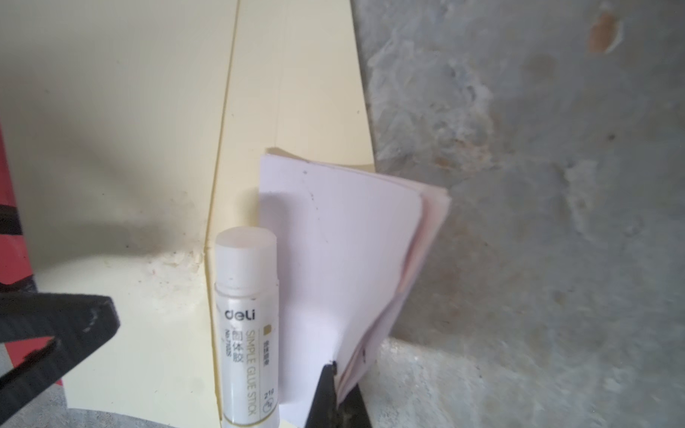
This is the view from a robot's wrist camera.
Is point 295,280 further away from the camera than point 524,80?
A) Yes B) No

A) Yes

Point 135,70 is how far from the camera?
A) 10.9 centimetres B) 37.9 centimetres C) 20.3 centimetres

A) 10.9 centimetres

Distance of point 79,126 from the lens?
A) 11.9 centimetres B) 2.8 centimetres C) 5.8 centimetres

A) 11.9 centimetres

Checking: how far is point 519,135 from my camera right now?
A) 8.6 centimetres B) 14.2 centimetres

A) 8.6 centimetres

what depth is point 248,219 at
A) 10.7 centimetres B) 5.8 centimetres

A) 10.7 centimetres

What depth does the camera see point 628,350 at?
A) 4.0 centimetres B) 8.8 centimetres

B) 8.8 centimetres

